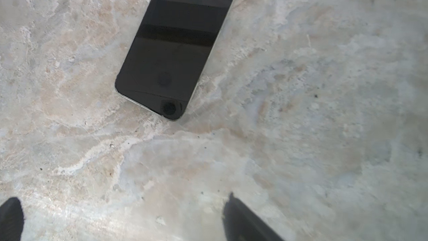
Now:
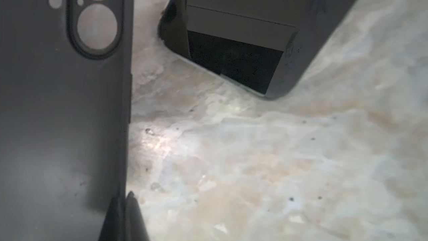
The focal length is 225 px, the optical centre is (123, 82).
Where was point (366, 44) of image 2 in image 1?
[218, 92]
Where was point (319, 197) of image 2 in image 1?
[218, 190]
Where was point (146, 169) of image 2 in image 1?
[110, 174]
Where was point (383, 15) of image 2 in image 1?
[222, 78]
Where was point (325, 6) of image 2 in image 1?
[189, 72]
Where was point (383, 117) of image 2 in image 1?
[238, 132]
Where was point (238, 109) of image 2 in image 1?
[161, 130]
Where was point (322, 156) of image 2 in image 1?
[213, 159]
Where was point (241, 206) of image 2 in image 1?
[172, 200]
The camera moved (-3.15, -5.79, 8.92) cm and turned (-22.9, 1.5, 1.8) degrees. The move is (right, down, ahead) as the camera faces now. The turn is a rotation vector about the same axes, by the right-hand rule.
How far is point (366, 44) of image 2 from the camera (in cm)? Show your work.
In image 1: (218, 92)
Lens distortion: small
With the camera's turn undone = (218, 92) rotated by (22.9, -1.5, -1.8) degrees = (216, -4)
Parallax in x = 216 - 366 = -150 px
Pixels from centre = 216 - 123 = 93 px
Depth = (focal length * move right - pixels from centre * move ahead) / parallax = (225 * (-3.15) - 93 * 8.92) / (-150) = (-708.75 - 829.56) / (-150) = -1538.31 / (-150) = 10.3 cm
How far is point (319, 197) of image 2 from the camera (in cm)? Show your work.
In image 1: (218, 190)
Lens distortion: small, but non-square pixels can throw off triangulation
Depth: about 12.6 cm
